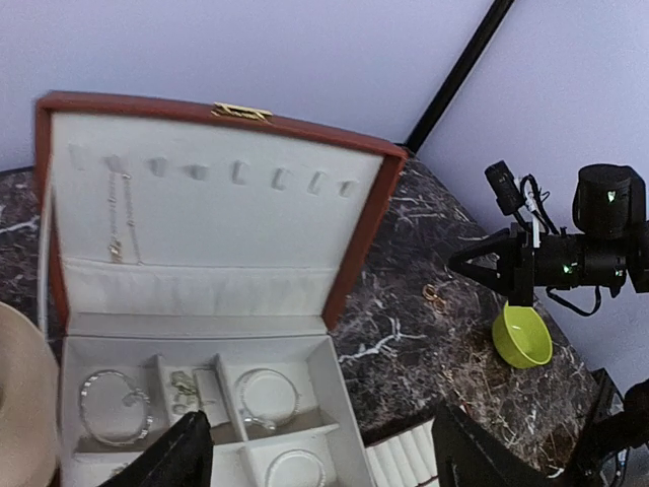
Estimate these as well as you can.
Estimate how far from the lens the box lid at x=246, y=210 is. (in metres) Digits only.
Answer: 0.230
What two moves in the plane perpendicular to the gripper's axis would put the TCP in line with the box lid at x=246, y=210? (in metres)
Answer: 0.049 to the left, 0.015 up
